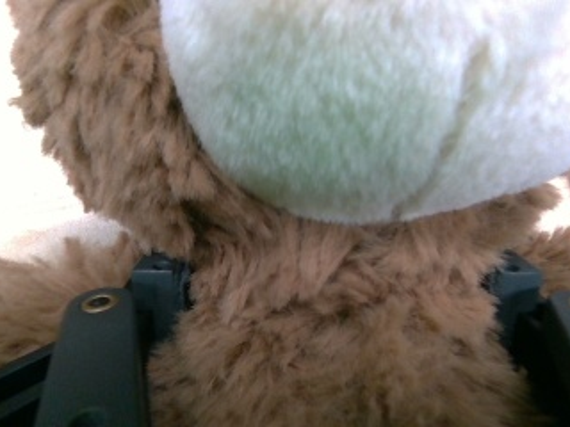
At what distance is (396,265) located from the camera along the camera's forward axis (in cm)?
7.3

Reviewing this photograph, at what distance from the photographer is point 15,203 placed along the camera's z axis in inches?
5.90

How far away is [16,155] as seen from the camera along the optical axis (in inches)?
6.05

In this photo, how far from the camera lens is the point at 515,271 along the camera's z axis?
0.075m

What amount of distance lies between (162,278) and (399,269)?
0.149 ft

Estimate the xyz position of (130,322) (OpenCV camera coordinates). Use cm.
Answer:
(-2.6, 1.8, 6.4)

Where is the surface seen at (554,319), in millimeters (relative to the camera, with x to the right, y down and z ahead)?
(45, 18, 64)

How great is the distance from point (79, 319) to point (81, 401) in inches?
0.72

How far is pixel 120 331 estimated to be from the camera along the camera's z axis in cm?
6.2

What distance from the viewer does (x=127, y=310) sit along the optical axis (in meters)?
0.067

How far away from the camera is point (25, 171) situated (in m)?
0.152

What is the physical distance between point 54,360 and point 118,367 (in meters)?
0.010

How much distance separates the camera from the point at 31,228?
0.148 metres

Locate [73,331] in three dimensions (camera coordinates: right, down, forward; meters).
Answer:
(-0.034, 0.019, 0.062)

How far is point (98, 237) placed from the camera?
141 mm

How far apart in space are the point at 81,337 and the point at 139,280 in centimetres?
1.6
